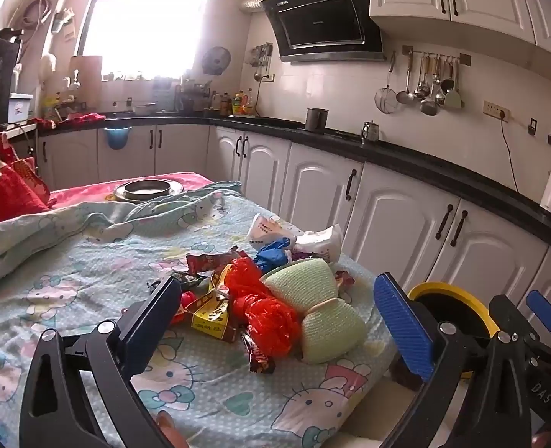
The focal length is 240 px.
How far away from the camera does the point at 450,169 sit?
99.4 cm

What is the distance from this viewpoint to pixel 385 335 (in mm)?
272

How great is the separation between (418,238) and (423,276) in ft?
0.478

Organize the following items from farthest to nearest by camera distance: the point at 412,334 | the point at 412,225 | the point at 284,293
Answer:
the point at 412,225 → the point at 284,293 → the point at 412,334

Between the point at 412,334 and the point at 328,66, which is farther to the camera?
the point at 328,66

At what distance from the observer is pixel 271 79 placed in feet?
5.946

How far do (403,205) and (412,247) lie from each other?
157mm

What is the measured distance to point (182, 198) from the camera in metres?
0.551

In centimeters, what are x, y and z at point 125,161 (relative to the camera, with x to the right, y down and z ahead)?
(-97.3, -39.9, 127.4)

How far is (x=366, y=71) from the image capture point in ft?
3.937

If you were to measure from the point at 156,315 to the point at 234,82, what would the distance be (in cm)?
246.5

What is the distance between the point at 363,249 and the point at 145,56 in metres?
2.196

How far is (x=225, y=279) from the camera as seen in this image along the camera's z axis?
0.914ft

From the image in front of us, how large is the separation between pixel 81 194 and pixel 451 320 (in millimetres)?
1044

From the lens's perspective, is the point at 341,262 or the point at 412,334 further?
the point at 341,262

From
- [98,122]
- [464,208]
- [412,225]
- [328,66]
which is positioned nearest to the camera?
[464,208]

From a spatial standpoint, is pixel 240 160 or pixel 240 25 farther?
pixel 240 25

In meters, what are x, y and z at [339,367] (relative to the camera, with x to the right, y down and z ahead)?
(0.070, 0.159, 0.220)

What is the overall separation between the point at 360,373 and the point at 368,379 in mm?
14

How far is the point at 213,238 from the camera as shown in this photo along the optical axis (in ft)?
1.418

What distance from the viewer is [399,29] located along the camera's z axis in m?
0.834

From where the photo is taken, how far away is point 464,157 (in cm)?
92.5

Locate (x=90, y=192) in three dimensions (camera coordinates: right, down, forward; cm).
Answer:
(-52.3, -8.2, 51.2)
